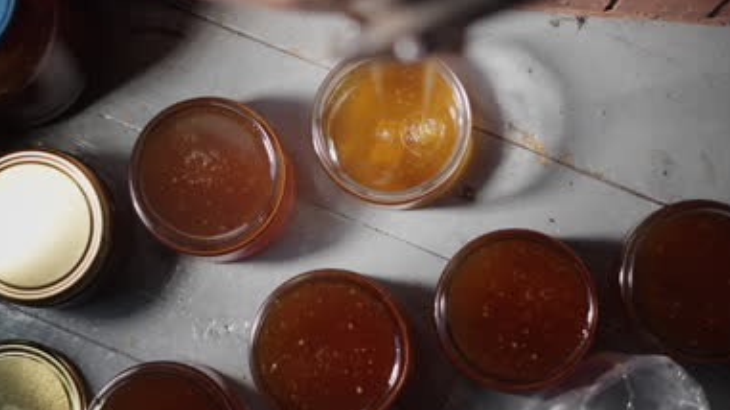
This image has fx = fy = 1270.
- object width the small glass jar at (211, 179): 86 mm
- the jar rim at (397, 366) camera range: 634 mm
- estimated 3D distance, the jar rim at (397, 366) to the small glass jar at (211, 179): 135 mm
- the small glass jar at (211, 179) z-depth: 651 mm
